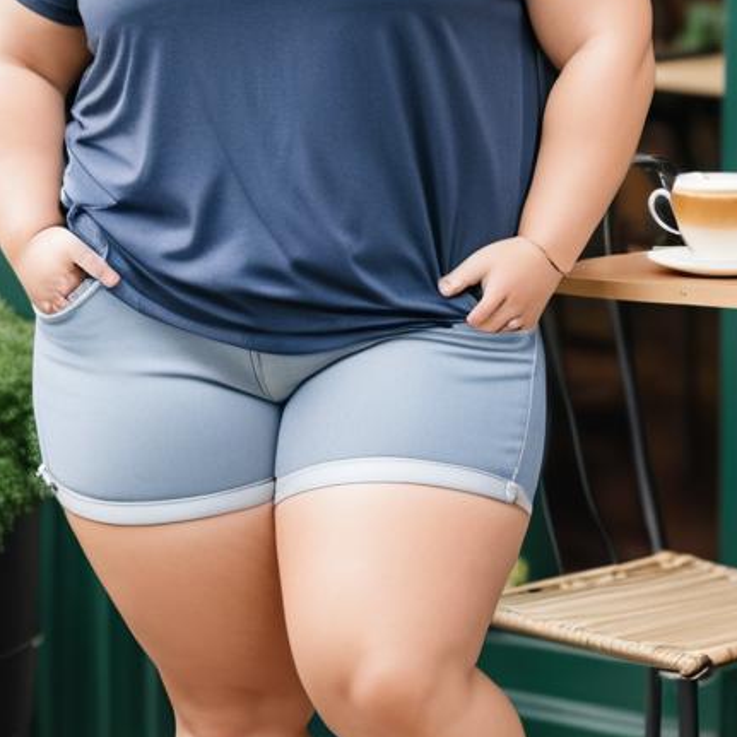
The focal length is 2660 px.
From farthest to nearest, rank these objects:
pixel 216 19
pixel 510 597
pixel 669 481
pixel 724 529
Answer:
pixel 669 481, pixel 724 529, pixel 510 597, pixel 216 19

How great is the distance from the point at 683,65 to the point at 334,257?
191cm

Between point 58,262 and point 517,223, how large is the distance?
484 millimetres

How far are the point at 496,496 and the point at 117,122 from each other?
0.56m

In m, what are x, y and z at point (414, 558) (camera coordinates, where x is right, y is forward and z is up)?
(0.05, 2.69, -0.19)

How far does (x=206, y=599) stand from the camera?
2.82 metres

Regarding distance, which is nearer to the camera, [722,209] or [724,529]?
[722,209]

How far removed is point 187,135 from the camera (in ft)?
8.93

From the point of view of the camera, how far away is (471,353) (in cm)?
275

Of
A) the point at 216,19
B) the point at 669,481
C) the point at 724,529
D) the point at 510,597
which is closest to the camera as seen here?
the point at 216,19

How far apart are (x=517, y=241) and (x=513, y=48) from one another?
20cm

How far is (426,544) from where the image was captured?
2.70 meters

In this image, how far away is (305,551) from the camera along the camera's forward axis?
272 centimetres

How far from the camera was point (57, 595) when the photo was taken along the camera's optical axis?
4005mm

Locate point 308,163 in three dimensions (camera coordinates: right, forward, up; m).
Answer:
(-0.06, 2.68, 0.21)

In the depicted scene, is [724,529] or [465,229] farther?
[724,529]

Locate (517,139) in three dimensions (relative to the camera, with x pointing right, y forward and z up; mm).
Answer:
(155, 2773, 239)

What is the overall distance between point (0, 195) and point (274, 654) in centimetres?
58

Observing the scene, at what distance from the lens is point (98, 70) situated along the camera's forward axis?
2.82 meters

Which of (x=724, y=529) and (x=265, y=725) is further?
(x=724, y=529)

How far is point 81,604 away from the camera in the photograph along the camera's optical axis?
13.2ft

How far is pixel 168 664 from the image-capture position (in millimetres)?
2905

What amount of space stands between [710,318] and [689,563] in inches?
56.2
